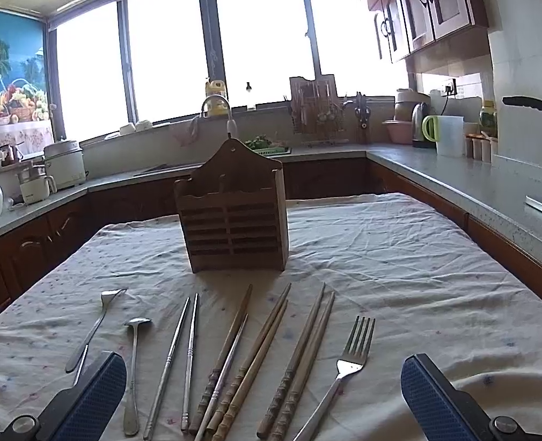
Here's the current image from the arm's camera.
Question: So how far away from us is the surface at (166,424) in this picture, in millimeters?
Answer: ~207 mm.

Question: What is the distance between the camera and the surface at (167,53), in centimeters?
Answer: ~205.7 cm.

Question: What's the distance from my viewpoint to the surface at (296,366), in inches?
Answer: ~10.2 in.

